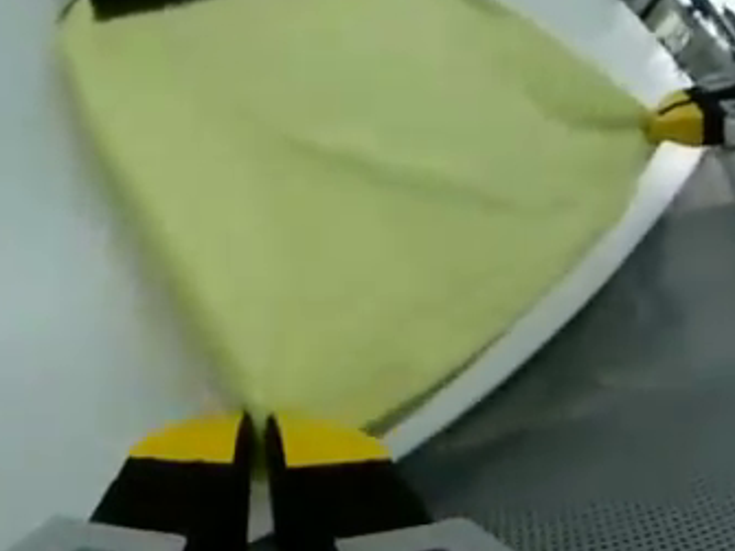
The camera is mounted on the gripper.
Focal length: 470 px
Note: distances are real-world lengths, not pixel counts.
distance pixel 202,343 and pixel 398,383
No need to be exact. 73 millimetres
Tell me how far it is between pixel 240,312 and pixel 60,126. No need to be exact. 117 millimetres
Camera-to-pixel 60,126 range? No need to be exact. 163 millimetres
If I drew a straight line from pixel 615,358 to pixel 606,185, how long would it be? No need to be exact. 110 millimetres
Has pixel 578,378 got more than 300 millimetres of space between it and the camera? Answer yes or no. no
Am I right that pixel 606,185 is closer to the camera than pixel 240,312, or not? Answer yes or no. no
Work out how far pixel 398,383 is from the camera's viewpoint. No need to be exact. 172 millimetres
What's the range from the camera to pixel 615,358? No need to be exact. 259 millimetres
